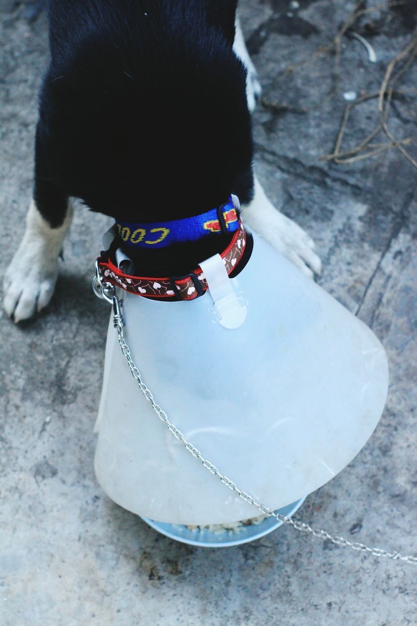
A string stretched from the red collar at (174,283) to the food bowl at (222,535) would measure 288 millimeters.
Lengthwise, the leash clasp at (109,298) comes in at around 72 millimeters.
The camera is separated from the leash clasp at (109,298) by 806 millimeters.
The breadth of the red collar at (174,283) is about 18 millimeters.
